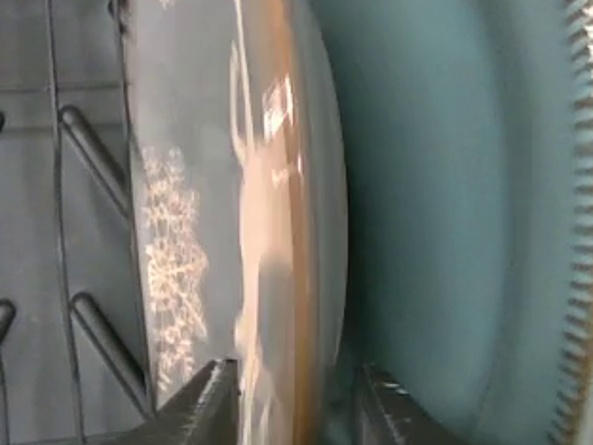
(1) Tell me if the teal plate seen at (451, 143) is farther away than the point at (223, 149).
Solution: no
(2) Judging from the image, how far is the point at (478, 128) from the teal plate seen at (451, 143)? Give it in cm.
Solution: roughly 1.0 cm
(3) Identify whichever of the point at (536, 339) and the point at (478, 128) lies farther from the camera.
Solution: the point at (478, 128)
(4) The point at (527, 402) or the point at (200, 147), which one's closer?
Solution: the point at (527, 402)
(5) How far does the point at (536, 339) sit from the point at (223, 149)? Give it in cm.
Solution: roughly 8.9 cm
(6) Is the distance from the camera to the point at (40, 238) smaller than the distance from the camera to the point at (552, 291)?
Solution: no
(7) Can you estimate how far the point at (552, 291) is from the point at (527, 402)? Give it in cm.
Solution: roughly 1.9 cm
